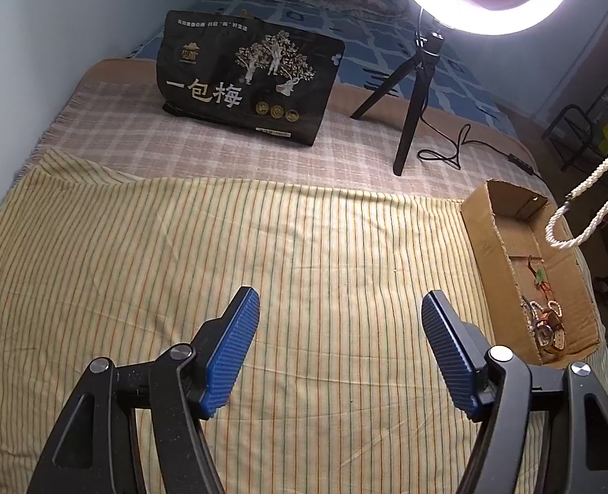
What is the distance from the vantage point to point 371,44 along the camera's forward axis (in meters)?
0.710

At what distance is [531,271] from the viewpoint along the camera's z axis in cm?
35.2

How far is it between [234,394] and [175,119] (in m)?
0.345

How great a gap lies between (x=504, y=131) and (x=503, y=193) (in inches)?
16.61

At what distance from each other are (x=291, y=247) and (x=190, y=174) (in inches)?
5.80

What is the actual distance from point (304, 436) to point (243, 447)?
5.3 cm

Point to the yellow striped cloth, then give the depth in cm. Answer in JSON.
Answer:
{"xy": [192, 260], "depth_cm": 27.4}

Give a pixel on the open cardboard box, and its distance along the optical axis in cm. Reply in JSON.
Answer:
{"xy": [482, 221], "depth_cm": 32.1}

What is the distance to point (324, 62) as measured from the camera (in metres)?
0.301

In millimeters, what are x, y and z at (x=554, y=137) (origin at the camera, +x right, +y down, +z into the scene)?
(1852, -778, 1530)

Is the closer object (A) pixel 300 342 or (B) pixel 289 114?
(A) pixel 300 342

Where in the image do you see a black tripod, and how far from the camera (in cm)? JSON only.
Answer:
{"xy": [414, 106], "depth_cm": 35.0}

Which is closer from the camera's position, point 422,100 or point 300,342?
point 300,342

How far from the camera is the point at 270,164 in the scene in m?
0.356

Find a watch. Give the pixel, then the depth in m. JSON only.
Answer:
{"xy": [547, 335], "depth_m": 0.272}

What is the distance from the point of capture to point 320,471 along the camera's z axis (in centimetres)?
20.3

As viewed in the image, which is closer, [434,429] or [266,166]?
[434,429]

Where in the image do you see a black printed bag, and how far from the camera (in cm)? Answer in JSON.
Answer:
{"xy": [245, 81], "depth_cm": 32.3}

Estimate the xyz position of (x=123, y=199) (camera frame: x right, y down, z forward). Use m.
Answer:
(-0.201, -0.046, 0.282)

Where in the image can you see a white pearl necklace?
(600, 192)

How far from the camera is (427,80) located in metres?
0.322

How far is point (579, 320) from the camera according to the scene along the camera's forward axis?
0.286 metres

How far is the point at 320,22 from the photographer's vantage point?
716 mm
